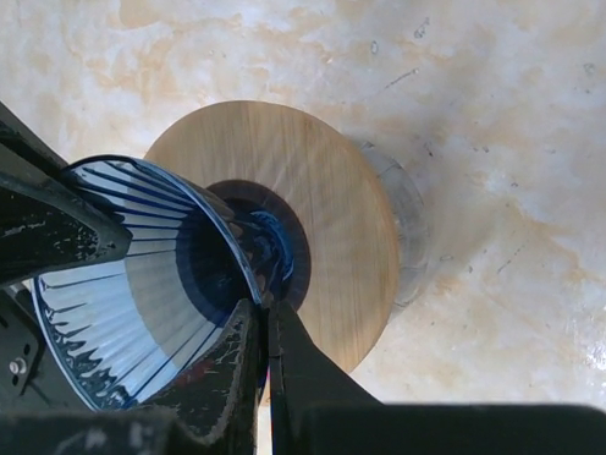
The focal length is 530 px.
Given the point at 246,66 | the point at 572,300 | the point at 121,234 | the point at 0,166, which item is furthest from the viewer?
the point at 246,66

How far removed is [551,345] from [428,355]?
0.06 meters

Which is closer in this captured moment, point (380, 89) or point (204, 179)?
point (204, 179)

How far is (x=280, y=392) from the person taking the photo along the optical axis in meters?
0.08

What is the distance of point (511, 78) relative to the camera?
0.832 feet

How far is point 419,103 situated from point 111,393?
0.649ft

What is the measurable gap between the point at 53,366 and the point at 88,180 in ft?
1.03

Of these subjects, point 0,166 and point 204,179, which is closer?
point 0,166

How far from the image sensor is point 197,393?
8.1 cm

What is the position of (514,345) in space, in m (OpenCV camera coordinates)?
(0.107, 0.060, 0.269)

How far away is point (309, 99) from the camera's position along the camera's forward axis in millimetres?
299

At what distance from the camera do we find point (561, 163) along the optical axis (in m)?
0.25

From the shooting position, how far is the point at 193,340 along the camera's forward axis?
0.666 feet

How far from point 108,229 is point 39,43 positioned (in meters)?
0.29

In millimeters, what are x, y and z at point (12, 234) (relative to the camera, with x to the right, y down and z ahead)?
(-82, 2, 145)

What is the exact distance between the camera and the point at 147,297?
19.9 centimetres

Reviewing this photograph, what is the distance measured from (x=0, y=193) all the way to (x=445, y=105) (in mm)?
207

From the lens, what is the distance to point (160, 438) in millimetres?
32

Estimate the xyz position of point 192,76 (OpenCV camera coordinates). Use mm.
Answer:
(-70, -94, 329)

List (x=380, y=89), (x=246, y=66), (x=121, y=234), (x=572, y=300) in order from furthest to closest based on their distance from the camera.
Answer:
(x=246, y=66) → (x=380, y=89) → (x=572, y=300) → (x=121, y=234)

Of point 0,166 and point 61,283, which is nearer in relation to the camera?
point 0,166

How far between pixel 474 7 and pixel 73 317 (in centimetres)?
22.5

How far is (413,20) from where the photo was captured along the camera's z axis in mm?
269
